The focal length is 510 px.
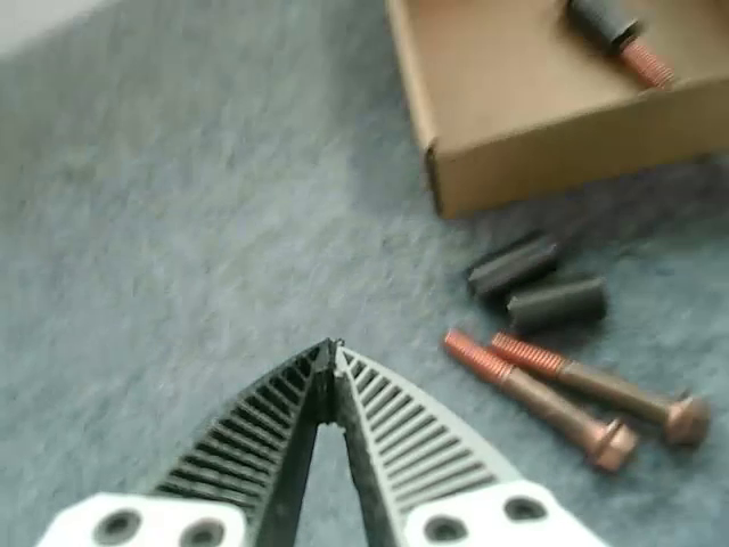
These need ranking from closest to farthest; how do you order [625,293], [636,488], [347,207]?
1. [636,488]
2. [625,293]
3. [347,207]

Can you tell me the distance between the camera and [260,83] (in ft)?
1.003

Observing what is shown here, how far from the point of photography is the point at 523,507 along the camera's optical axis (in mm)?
77

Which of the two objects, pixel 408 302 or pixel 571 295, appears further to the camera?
pixel 408 302

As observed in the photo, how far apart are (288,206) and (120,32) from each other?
218 mm

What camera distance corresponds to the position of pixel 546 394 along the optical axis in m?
0.183

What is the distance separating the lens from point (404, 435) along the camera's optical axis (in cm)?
9.5

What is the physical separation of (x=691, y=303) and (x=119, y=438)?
0.241 metres

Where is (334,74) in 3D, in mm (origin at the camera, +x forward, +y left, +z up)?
(293, 17, 113)

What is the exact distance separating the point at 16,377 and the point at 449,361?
21.5 cm

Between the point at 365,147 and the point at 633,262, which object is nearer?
the point at 633,262

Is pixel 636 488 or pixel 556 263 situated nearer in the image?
pixel 636 488

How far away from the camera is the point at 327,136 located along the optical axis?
27.5 centimetres

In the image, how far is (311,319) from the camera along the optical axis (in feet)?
0.753

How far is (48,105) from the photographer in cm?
35.0

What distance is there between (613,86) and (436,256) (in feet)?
0.383

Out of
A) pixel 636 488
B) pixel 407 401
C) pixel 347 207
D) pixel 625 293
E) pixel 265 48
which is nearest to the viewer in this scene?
pixel 407 401

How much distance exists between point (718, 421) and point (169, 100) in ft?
1.057

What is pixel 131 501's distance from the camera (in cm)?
7.5

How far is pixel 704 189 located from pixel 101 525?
23.3cm

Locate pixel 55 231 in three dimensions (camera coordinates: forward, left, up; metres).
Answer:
(0.296, 0.177, 0.024)

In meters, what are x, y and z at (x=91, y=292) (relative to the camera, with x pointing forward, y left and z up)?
(0.269, 0.142, -0.010)

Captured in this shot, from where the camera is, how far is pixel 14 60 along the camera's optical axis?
38.5 cm
